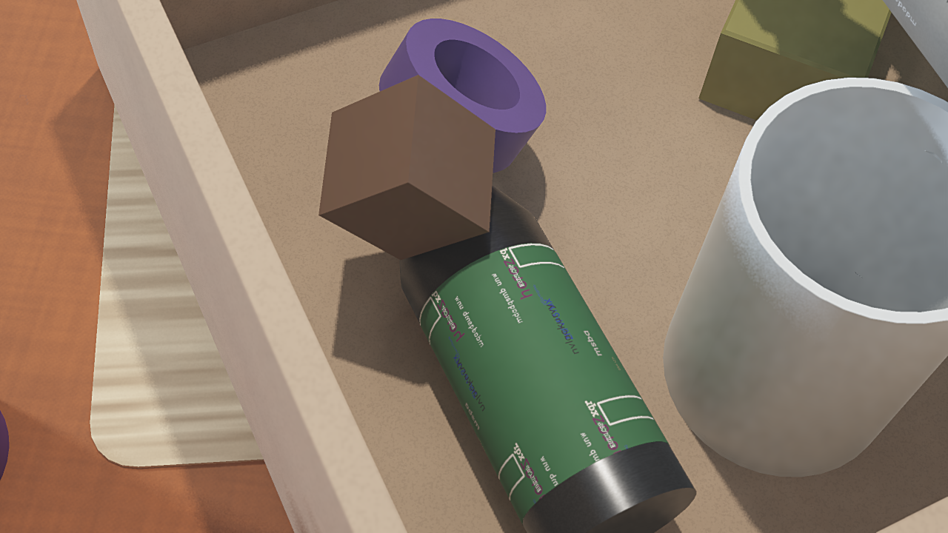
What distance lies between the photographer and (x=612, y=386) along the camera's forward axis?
0.348 meters

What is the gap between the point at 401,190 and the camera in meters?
0.336

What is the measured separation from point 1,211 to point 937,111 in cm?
30.3

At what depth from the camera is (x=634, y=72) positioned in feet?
1.519

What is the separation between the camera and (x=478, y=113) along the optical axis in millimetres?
381

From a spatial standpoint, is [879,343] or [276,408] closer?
[276,408]

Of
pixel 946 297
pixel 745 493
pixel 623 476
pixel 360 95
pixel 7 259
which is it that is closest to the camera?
pixel 623 476

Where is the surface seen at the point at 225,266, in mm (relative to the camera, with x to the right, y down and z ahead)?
(-49, 0, 243)

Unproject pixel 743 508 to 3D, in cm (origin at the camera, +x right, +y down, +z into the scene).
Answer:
(8.3, 7.5, 37.9)

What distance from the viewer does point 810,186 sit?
37.2cm

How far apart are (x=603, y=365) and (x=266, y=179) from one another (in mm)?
148

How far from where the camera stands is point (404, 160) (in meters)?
0.336

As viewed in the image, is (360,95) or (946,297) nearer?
(946,297)

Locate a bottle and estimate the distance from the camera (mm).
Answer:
(543, 383), 345 mm

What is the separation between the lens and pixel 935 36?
31.0cm

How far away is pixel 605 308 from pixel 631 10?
13.3 centimetres

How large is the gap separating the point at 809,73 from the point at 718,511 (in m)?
0.154

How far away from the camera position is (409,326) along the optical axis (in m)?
0.405
